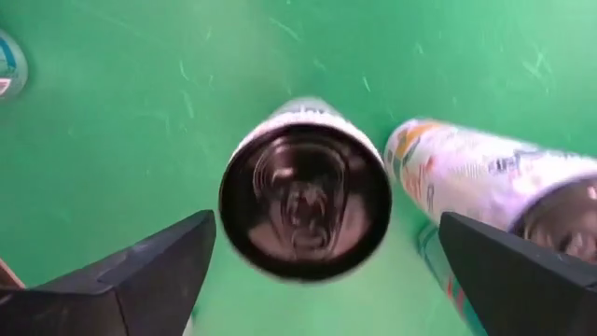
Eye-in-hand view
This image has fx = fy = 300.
Which gripper side, right or left, should face away from the white can at (x=478, y=174) for a sideways push, as the camera sees it?
1. left 2. right
Answer: 1
To grab the white can at (x=478, y=174), should the operator jog the gripper to the left or right, as seen in the camera image?
1. left 2. right
Answer: 2
If detections are sorted by top-left-origin y in ascending order, which comes first, the blue can at (x=430, y=245) or the white can at (x=478, y=174)?
1. the blue can 2. the white can
Answer: 2
